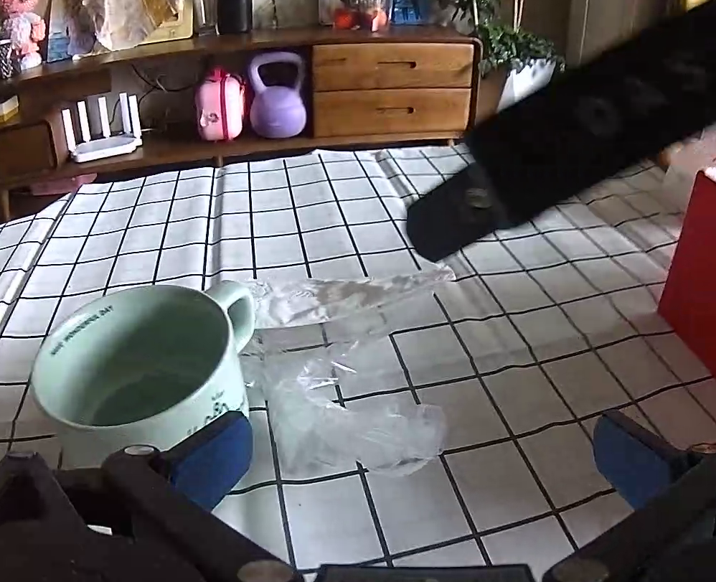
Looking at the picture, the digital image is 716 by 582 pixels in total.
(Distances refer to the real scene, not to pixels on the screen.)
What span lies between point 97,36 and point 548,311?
1.791 metres

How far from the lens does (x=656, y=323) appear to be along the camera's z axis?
1.064 feet

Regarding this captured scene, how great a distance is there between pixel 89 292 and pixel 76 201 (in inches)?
7.45

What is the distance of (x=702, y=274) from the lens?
0.940ft

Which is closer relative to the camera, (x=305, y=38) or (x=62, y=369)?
(x=62, y=369)

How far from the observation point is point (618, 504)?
21.4 centimetres

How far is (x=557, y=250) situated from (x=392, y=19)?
164.5 centimetres

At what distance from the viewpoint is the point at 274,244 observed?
0.422 m

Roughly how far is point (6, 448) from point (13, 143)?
1.632 metres

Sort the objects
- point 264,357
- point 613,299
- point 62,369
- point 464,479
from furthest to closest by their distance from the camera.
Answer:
1. point 613,299
2. point 264,357
3. point 464,479
4. point 62,369

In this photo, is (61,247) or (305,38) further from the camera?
(305,38)

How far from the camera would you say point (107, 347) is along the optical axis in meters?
0.234

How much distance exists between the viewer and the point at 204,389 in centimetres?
18.4

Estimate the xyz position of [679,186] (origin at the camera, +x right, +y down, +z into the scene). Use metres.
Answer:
(0.317, -0.105, 0.458)

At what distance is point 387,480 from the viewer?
0.238m

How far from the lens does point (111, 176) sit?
5.966ft

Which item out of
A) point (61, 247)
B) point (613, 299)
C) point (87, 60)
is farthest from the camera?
point (87, 60)

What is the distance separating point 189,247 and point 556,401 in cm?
30.1

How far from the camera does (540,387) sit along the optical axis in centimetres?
28.4

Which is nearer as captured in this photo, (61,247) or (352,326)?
(352,326)

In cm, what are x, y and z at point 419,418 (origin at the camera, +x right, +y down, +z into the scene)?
(3.1, 6.5, 26.9)

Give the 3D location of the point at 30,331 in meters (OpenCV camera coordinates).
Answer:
(-0.235, 0.028, 0.330)

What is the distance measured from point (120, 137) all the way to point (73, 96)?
0.229 meters
